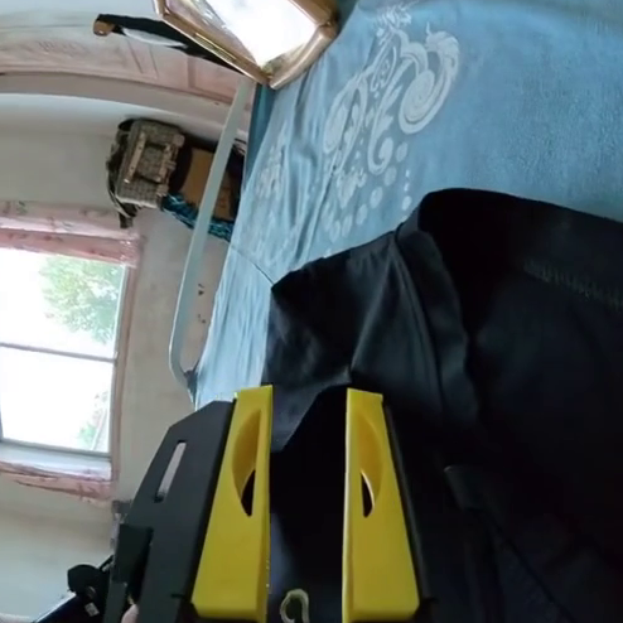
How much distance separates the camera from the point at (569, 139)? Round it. roughly 6 in
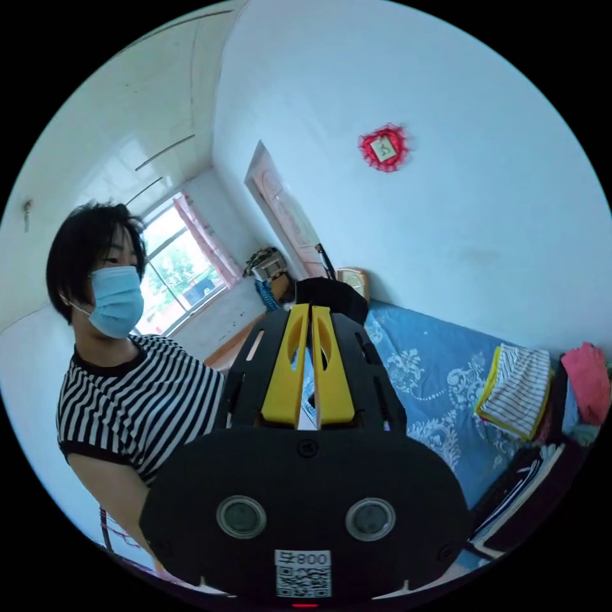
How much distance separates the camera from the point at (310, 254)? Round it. roughly 82 in
